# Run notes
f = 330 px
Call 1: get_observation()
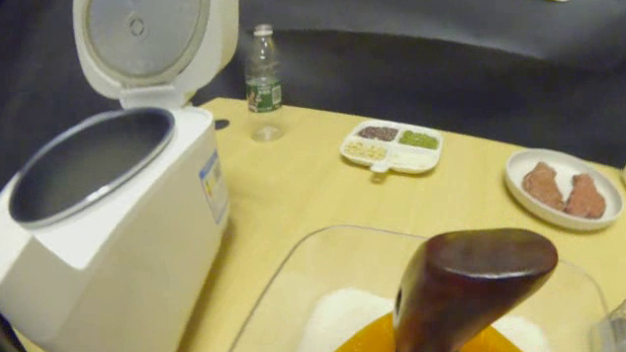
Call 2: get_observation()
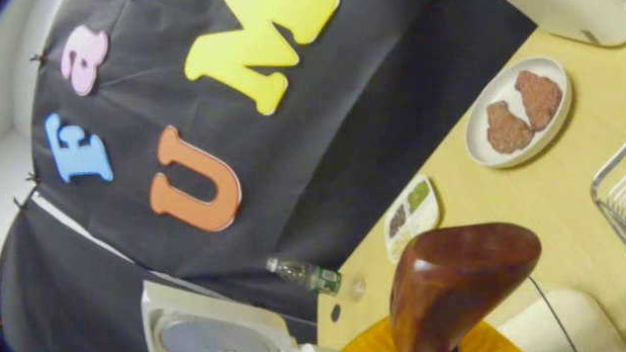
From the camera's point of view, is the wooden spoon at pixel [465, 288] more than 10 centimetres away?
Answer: no
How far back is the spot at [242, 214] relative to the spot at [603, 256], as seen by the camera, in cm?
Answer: about 72.5 centimetres
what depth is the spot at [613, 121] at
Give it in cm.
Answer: about 22.5 centimetres
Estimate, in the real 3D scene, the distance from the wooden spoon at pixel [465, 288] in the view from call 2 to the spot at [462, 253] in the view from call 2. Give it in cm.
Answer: about 0.9 centimetres
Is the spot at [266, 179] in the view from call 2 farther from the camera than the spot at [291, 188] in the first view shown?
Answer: yes
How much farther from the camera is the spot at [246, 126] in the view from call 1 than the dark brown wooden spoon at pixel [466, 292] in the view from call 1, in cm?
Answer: about 58.0 centimetres
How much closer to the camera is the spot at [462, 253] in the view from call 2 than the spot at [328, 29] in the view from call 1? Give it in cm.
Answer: 61.0 centimetres
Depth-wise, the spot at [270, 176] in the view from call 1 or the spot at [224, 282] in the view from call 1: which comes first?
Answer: the spot at [224, 282] in the view from call 1
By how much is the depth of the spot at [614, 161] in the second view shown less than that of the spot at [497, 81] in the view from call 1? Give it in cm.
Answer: 38.2 centimetres
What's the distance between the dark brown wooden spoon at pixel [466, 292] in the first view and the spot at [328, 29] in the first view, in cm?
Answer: about 74.2 centimetres
